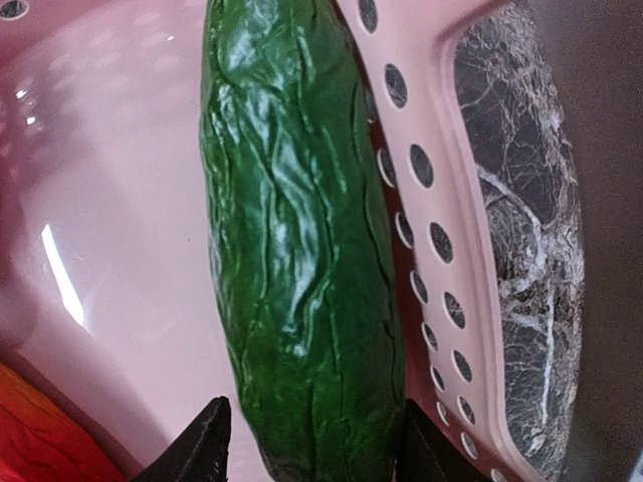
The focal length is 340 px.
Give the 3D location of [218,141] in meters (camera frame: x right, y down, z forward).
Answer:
(-0.017, -0.018, 0.058)

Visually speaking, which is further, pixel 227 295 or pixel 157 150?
pixel 157 150

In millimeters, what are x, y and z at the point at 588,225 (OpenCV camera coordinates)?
(114, -7, 111)

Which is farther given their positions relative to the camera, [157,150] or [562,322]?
[562,322]

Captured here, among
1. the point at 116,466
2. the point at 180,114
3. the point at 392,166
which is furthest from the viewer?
the point at 116,466

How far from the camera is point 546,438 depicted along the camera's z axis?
137 mm

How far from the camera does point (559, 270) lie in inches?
4.43

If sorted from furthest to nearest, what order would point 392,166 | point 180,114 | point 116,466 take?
point 116,466 → point 180,114 → point 392,166

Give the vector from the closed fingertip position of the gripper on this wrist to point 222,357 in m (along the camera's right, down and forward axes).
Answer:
(-0.027, -0.017, 0.004)

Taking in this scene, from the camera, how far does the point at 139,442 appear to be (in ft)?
0.335

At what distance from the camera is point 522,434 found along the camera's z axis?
0.433 feet

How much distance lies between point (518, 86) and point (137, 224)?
129mm

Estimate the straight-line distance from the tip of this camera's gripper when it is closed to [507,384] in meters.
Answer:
0.088

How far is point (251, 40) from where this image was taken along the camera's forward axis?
54 millimetres

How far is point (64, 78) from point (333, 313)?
0.322 ft

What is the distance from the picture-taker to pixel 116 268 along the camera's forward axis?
0.089 meters

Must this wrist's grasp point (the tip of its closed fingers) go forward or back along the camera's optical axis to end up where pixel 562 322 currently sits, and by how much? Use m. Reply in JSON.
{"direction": "forward", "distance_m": 0.025}

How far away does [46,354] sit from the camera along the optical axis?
3.59 inches

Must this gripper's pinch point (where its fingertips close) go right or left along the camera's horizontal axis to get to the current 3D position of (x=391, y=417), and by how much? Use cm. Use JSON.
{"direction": "right", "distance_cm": 1.7}

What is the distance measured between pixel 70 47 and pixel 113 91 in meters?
0.023

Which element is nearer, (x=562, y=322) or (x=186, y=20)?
(x=186, y=20)

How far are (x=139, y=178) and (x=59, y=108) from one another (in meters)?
0.035

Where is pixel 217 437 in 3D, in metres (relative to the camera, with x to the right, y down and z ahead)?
(-0.025, 0.052, 0.079)

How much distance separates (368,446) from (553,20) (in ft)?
0.509

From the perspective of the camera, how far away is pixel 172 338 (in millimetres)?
95

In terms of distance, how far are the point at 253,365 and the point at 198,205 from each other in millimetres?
46

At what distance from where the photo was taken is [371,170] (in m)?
0.060
